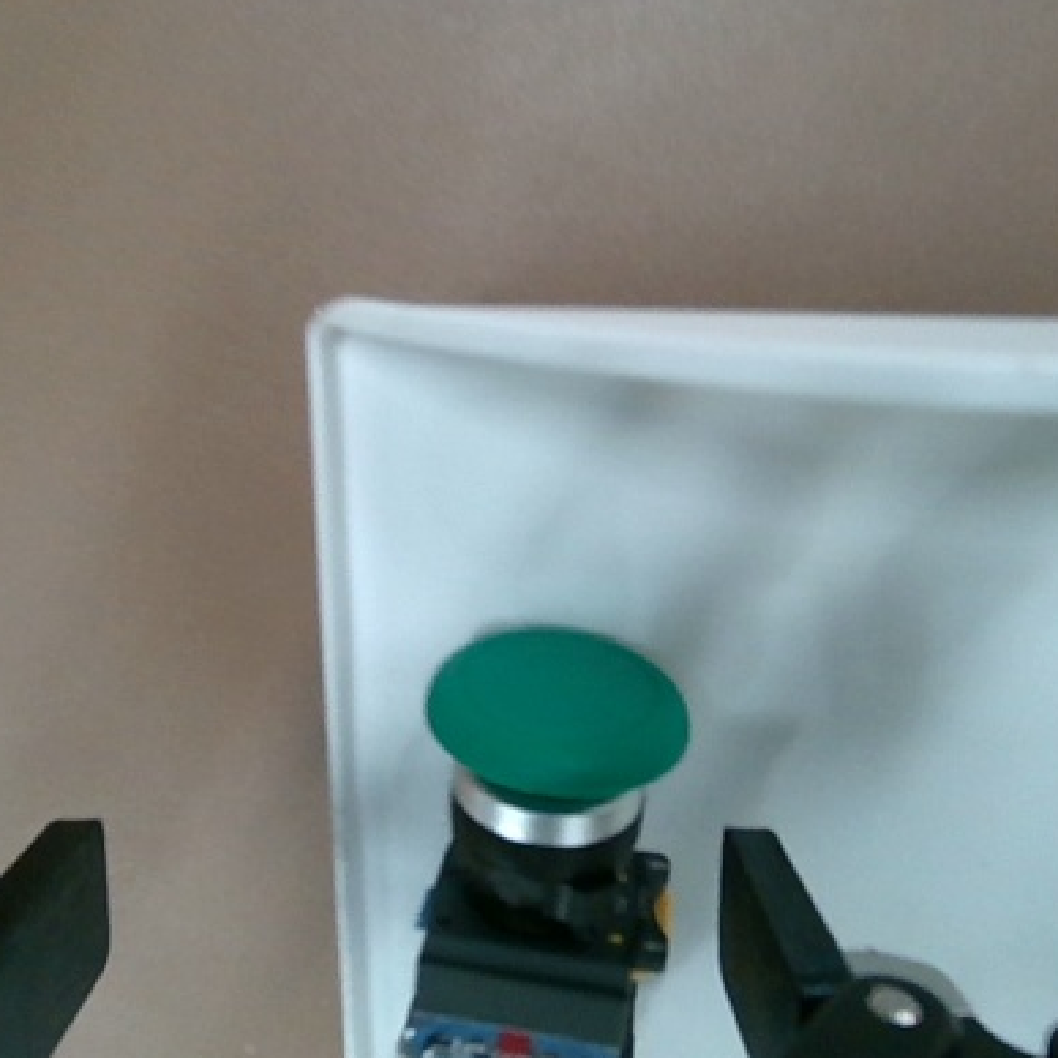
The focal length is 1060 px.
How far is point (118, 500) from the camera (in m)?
0.262
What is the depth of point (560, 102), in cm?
22.0
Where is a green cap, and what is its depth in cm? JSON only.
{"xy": [554, 713], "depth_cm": 16.5}
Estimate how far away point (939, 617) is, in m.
0.183
